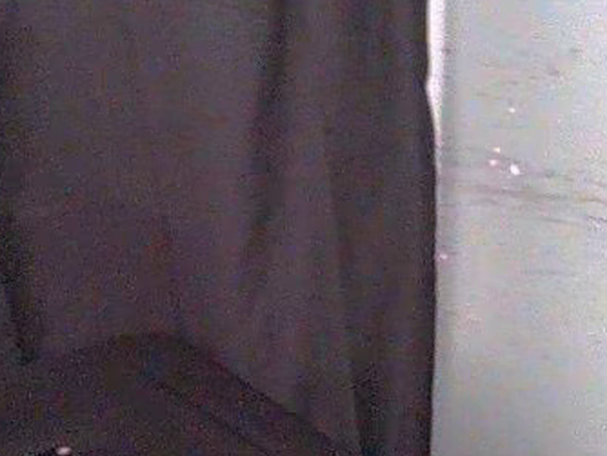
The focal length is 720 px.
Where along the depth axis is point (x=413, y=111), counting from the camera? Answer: 31.9 inches.
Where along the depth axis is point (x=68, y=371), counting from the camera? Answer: 29.3 inches.
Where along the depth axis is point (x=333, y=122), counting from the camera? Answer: 32.1 inches.
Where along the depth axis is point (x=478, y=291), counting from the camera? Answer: 33.2 inches.
